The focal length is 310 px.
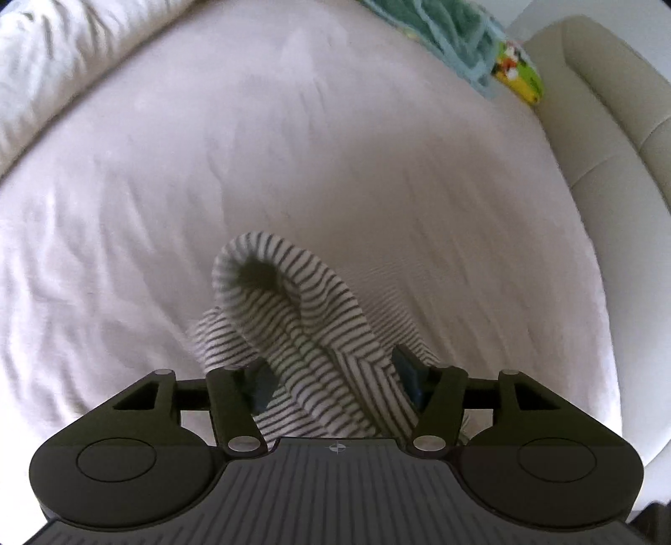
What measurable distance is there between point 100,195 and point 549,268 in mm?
678

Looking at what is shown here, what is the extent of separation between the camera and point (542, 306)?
17.38 inches

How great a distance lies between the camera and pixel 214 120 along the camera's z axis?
0.307 metres

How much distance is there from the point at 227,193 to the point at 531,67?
1.202 meters

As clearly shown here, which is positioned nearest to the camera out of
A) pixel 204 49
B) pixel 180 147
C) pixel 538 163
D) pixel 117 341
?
pixel 117 341

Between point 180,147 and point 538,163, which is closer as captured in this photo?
point 180,147

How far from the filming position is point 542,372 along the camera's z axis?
38.8cm

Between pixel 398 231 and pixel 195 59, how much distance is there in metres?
0.371

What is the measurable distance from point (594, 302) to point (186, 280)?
0.808m

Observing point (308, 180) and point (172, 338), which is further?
point (308, 180)

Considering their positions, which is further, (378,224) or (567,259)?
(567,259)

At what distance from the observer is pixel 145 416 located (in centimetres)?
6.3

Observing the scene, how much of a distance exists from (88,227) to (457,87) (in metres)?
0.774

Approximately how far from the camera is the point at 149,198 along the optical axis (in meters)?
0.247

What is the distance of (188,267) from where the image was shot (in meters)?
0.245

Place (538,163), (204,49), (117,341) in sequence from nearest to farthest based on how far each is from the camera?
(117,341)
(204,49)
(538,163)

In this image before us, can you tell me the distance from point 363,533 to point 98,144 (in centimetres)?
37.0

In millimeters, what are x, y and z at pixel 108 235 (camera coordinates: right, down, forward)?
(-197, -39, 219)

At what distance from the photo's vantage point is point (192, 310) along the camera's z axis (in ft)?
0.769

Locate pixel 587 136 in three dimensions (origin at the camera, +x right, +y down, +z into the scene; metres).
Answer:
(0.805, -0.458, 0.680)

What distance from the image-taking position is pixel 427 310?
1.091 ft

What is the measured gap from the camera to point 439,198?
41.0 cm

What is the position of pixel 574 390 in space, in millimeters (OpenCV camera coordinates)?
(432, 199, 420)
